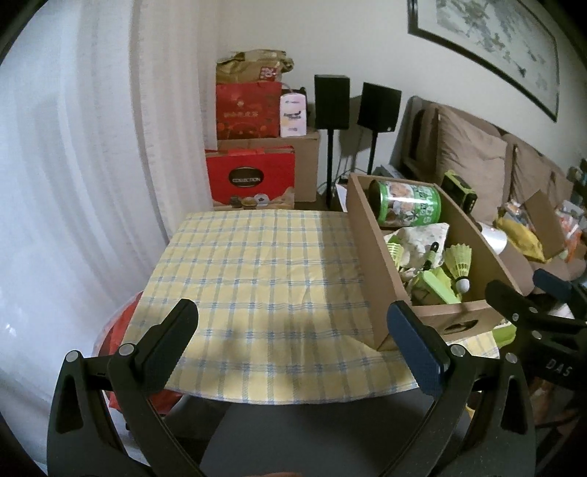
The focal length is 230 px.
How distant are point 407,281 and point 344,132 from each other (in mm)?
967

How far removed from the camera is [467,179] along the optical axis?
2.524 feet

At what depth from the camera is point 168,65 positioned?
0.300 meters

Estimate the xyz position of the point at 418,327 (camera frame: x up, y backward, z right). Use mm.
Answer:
(-36, -76, 51)

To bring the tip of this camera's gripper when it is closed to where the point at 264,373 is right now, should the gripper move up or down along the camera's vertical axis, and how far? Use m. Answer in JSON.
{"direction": "down", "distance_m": 0.125}

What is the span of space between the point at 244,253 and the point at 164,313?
0.580 ft

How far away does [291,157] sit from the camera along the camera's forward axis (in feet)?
2.265

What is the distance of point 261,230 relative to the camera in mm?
452

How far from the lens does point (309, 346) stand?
10.21 inches

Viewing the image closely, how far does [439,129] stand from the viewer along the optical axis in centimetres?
79.7

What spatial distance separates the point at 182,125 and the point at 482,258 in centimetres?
68.7

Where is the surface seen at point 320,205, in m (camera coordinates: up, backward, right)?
(0.128, -0.878, 0.115)

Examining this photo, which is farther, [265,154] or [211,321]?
[265,154]

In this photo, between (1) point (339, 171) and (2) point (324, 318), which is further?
(1) point (339, 171)

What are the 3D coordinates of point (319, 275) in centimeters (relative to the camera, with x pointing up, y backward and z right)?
(-6.2, -36.0, 4.6)

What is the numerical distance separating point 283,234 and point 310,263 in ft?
0.310

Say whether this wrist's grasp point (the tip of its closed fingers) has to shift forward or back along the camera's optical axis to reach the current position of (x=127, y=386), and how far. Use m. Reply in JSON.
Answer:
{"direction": "back", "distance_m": 0.088}

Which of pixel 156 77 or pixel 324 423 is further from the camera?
pixel 156 77

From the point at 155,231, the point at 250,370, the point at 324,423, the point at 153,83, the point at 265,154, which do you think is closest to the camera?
the point at 324,423

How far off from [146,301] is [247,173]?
521 mm

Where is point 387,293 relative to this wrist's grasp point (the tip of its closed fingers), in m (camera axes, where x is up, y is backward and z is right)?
(-0.030, -0.111, 0.113)

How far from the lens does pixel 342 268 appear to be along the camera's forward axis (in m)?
0.374

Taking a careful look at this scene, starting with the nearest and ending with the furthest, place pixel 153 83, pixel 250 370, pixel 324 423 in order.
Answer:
pixel 324 423 < pixel 250 370 < pixel 153 83

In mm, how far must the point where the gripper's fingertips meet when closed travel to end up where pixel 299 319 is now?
180

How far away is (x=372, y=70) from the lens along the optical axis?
83.6 centimetres

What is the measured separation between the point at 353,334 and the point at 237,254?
23.9cm

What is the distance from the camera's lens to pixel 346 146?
3.639ft
